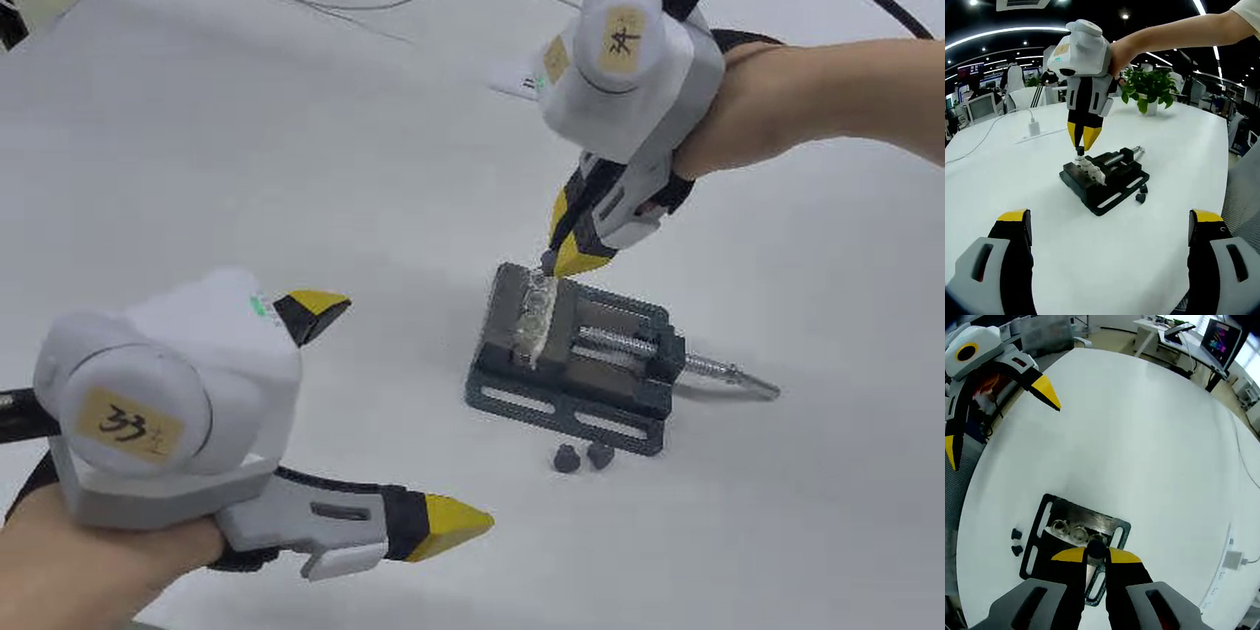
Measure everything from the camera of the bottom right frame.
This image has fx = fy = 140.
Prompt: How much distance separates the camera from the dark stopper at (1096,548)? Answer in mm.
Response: 111 millimetres or so.

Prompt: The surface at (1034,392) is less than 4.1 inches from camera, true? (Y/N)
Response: N.

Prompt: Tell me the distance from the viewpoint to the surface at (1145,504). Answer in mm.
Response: Roughly 202 millimetres.

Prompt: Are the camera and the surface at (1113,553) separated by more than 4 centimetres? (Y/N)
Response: Y.

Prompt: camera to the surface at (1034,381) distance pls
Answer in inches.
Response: Somewhere near 4.7 inches.

